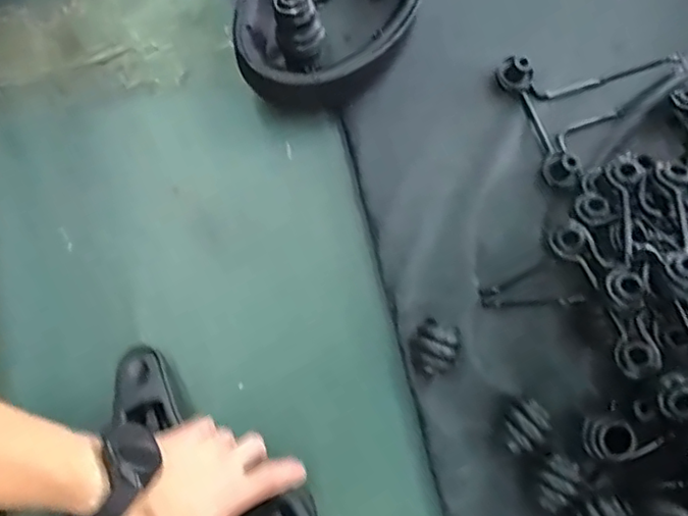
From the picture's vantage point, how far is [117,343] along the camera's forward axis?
1.949 feet

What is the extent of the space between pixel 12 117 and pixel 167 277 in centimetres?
25.8

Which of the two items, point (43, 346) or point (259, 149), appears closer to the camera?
point (43, 346)

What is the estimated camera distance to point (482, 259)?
25.92 inches

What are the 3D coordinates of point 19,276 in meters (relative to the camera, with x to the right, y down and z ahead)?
(-0.331, 0.019, 0.603)

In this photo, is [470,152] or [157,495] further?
[470,152]

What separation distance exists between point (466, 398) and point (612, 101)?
37.6 centimetres

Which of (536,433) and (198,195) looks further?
(198,195)

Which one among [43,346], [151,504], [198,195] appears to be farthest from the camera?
[198,195]

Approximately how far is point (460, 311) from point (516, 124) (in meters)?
0.222

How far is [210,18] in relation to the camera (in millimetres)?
713

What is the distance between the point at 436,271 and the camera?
0.649m

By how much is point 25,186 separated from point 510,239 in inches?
20.54

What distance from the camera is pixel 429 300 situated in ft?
2.099

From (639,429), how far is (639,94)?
0.363 metres

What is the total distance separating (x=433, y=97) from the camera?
70.4 cm

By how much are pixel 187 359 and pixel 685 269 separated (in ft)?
1.491

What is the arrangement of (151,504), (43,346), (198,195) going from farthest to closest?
1. (198,195)
2. (43,346)
3. (151,504)

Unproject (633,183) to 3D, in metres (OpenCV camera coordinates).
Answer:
(0.281, -0.073, 0.621)

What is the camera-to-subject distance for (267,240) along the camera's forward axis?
25.32 inches

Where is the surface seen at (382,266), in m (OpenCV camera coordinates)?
(0.040, 0.009, 0.645)

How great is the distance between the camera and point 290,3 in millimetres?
579

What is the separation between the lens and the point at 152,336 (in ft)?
1.984
